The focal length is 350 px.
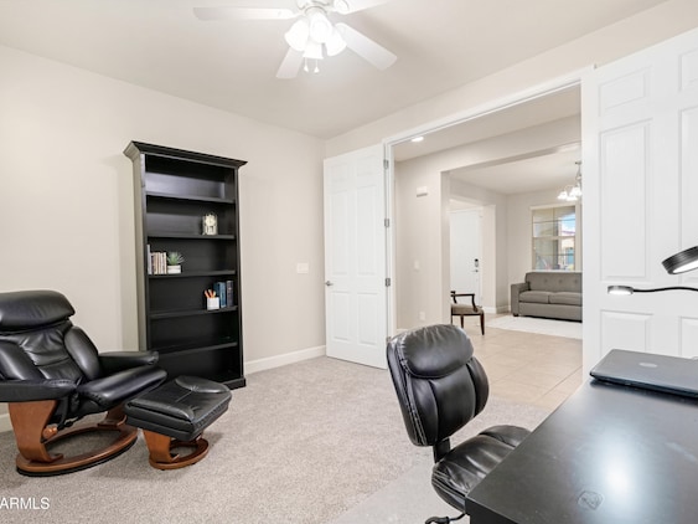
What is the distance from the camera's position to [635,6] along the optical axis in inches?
84.5

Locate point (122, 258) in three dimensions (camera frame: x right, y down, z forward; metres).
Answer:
(-1.93, -0.03, 3.05)

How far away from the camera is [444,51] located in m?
2.62

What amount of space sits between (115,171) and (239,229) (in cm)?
111

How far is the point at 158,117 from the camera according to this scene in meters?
3.26

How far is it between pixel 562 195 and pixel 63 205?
666 cm

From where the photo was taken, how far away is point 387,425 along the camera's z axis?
8.20 feet

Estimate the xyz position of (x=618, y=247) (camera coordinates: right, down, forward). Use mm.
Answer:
(1683, -89, 2166)

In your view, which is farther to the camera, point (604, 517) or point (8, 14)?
point (8, 14)

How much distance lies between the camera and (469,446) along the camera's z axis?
53.7 inches

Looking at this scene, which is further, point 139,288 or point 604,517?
point 139,288

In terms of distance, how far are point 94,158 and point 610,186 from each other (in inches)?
150

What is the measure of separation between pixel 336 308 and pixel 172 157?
2.32 m

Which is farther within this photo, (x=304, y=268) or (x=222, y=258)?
(x=304, y=268)

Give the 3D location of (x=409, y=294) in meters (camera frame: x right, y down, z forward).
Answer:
(0.94, 0.51, 5.44)

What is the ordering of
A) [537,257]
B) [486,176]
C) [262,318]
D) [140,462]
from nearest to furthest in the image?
[140,462] < [262,318] < [486,176] < [537,257]

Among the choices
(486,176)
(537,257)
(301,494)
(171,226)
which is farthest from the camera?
(537,257)

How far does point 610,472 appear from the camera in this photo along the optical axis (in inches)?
27.2

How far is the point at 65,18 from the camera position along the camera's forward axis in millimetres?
2272

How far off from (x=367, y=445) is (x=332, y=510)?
616mm

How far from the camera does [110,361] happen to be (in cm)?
252

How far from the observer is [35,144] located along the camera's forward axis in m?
2.68

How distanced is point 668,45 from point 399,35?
62.3 inches
